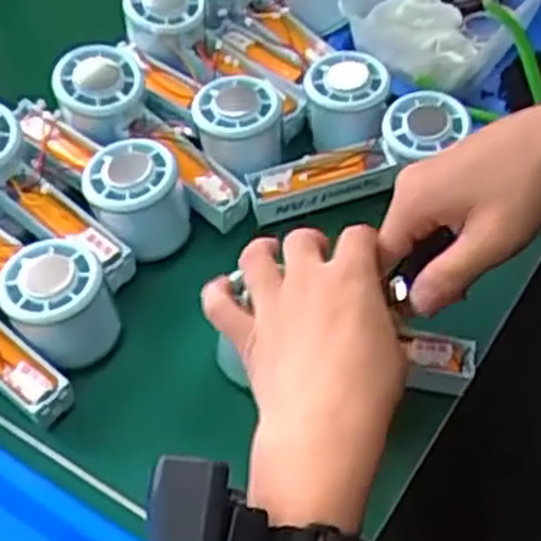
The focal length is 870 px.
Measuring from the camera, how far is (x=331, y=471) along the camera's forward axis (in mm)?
358

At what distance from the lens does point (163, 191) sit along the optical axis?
20.86 inches

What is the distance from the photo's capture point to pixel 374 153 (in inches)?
22.48

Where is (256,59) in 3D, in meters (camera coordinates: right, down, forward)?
(-0.010, -0.150, 0.626)

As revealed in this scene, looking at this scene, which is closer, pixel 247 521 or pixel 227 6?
pixel 247 521

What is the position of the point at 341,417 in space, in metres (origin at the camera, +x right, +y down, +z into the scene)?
(0.031, 0.064, 0.373)

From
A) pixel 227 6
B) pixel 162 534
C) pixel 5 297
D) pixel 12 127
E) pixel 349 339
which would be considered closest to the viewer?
pixel 162 534

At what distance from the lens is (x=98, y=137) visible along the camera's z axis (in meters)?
0.593

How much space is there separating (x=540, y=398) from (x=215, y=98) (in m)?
0.313

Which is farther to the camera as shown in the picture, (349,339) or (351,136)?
(351,136)

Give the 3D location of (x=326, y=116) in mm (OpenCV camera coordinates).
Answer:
(37, -101, 571)

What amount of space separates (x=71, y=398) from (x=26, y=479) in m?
0.053

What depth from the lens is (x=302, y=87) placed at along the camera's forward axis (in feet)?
1.976

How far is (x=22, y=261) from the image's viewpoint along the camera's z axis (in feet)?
1.684

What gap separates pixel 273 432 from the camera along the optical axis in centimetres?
38.2

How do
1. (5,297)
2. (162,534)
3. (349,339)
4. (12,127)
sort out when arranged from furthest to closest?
(12,127), (5,297), (349,339), (162,534)

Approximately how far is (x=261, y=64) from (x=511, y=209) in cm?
25.1

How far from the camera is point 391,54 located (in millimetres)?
609

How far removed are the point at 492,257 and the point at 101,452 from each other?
0.826 feet

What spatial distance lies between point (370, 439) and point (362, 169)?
244mm

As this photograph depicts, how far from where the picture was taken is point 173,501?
340mm

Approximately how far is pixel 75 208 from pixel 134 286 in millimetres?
61

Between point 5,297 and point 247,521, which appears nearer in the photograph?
point 247,521
